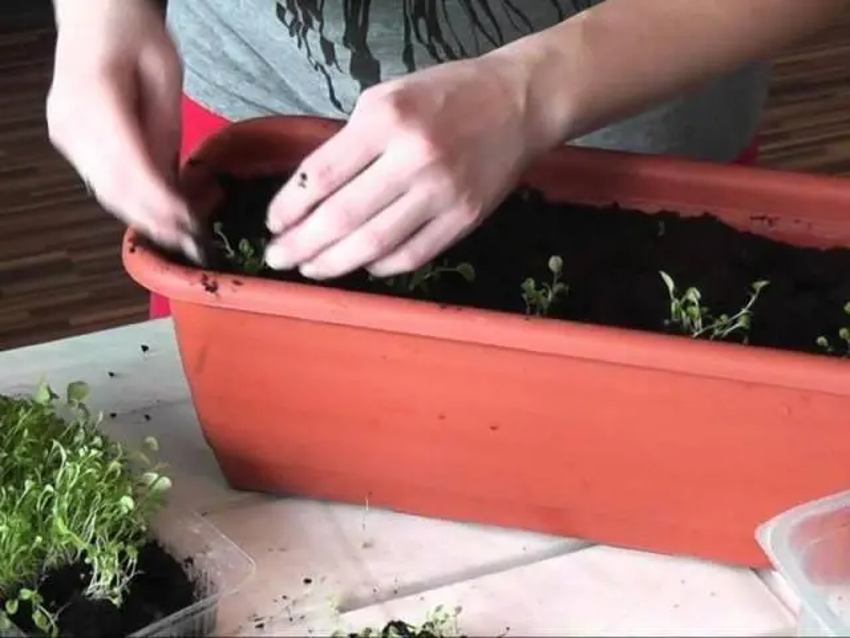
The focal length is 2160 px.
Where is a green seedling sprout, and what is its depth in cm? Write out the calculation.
Position in the image: (701, 314)
Edges: (670, 307), (752, 318)
Span in the image = sqrt((752 - 670)**2 + (318 - 307)**2) = 83 px
Real span ~ 4.0 cm
Depth = focal length * real span / span in the image = 2160 * 4.0 / 83 = 104.1 cm
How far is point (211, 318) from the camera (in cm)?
101.6
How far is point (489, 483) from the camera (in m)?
1.04
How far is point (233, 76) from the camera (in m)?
1.29
